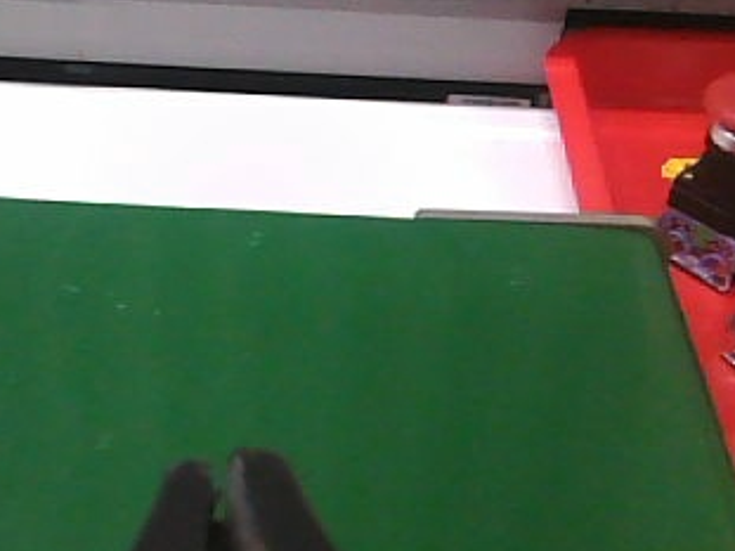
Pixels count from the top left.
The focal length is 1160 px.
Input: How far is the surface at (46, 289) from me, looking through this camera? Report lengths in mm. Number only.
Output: 339
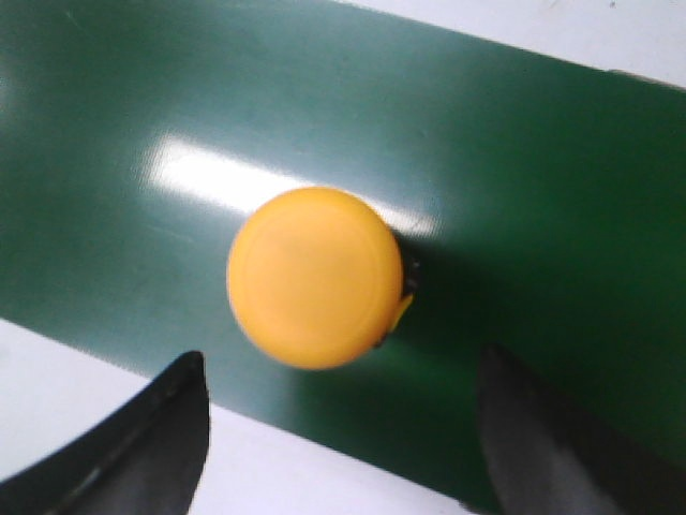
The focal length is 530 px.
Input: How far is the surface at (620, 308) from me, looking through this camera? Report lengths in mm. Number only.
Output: 175
